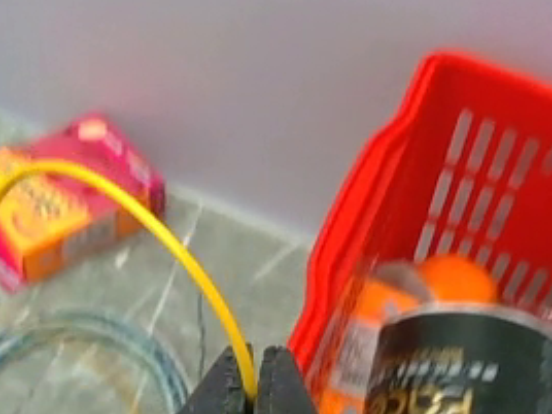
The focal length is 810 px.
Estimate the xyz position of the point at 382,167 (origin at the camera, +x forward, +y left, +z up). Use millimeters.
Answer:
(445, -58, 21)

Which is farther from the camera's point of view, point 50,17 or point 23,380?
point 50,17

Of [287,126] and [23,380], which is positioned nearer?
[23,380]

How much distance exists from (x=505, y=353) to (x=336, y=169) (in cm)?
30.8

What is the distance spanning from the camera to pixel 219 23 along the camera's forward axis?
0.599 meters

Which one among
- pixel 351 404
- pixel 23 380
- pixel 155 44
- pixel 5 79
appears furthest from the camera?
pixel 5 79

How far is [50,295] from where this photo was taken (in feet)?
2.101

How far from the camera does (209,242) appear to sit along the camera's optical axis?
27.60 inches

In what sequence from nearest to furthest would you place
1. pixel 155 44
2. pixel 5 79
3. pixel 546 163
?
1. pixel 546 163
2. pixel 155 44
3. pixel 5 79

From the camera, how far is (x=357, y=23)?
0.554 meters

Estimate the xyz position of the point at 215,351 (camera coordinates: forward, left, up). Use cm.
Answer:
(62.8, 4.7, -11.3)

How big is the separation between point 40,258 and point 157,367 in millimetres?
127

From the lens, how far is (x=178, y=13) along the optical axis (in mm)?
607

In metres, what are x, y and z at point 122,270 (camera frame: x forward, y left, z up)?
(0.667, 0.126, -0.053)

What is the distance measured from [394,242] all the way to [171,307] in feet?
0.621

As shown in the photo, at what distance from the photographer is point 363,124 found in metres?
0.611

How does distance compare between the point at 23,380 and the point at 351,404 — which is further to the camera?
the point at 23,380

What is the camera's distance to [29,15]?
0.669m

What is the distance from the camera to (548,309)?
0.608m

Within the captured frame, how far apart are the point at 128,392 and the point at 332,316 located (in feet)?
0.864

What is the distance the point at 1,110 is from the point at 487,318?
1.784ft

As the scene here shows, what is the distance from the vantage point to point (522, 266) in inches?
23.45

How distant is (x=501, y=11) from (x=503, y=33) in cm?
1.6
